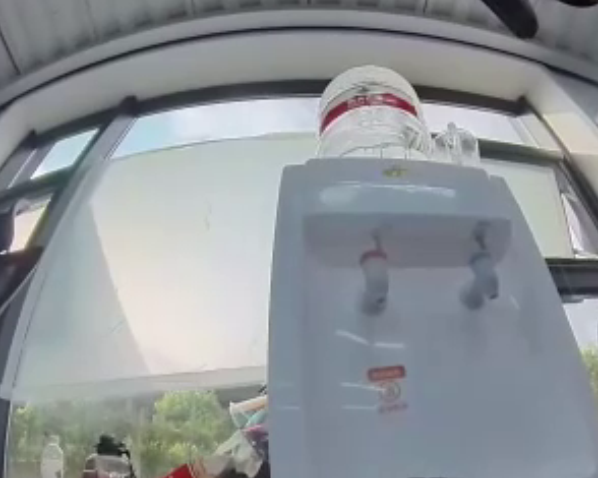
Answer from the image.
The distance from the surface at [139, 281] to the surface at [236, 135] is 0.91 m.
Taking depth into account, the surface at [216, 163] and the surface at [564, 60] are 2.28 m apart.
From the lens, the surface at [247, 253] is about 1.17 m away.
